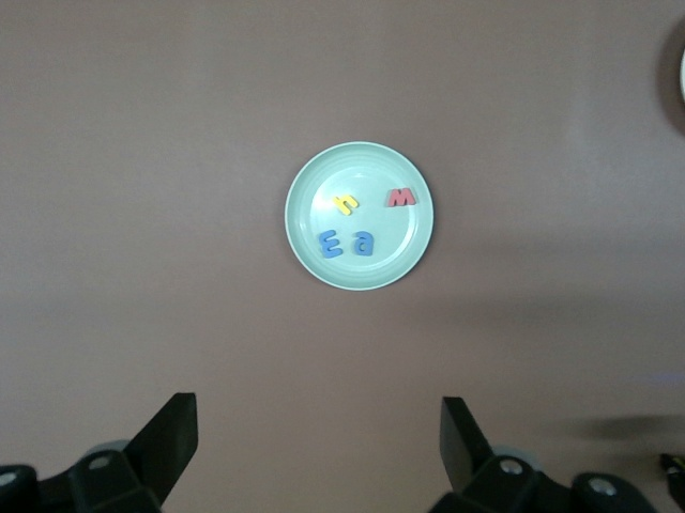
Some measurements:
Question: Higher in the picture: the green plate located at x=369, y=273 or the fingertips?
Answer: In the picture, the green plate located at x=369, y=273 appears higher than the fingertips.

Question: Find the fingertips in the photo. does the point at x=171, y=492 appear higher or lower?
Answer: The point at x=171, y=492 is lower in the photo.

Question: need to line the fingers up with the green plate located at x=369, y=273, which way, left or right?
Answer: Relative to the end effector, the green plate falls on the right.

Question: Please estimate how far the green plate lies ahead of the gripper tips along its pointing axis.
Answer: To be level with the green plate, the gripper must still advance 42.1 centimeters.

